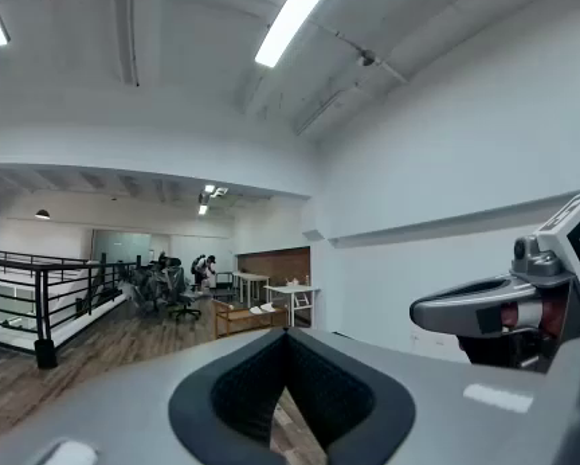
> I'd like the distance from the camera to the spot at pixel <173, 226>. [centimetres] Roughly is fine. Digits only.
548
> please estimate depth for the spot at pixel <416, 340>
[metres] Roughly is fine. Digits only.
1.76
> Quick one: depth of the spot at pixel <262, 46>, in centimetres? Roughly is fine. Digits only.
127
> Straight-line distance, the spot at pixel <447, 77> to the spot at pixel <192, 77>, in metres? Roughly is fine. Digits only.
2.91
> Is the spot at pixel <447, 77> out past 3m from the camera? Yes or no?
No
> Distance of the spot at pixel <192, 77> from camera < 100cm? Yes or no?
No
